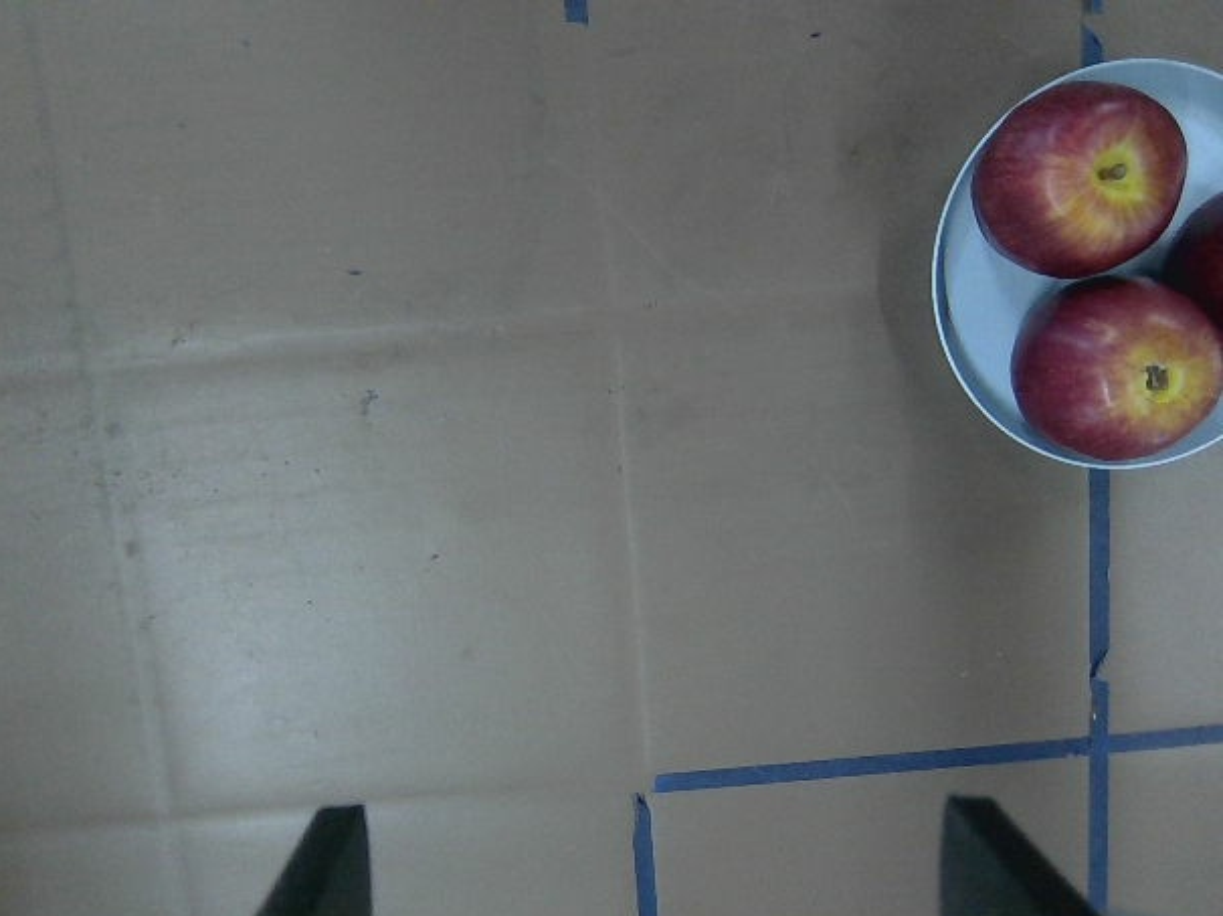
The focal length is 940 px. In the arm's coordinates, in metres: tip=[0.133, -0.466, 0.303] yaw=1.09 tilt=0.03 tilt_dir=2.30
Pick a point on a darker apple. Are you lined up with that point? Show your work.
Darker apple: at (1076, 182)
Going straight down, the gripper lands at: (605, 557)
Gap right in the image ≈ 0.188 m
Gap up in the image ≈ 0.157 m
Image right, in the arm's axes = (cos(yaw), sin(yaw)) = (cos(1.09), sin(1.09)) = (0.462, 0.887)
Image up, in the arm's axes = (-sin(yaw), cos(yaw)) = (-0.887, 0.462)
Move = gap right · image right + gap up · image up = 0.188 · (0.462, 0.887) + 0.157 · (-0.887, 0.462) = (-0.052, 0.239) m
New position = tip + move = (0.133, -0.466) + (-0.052, 0.239) = (0.081, -0.227) m
Length of the move = √((-0.052)² + 0.239²) = 0.245 m
Lined up (within 0.02 m)? 0.245 ≥ 0.02, so no
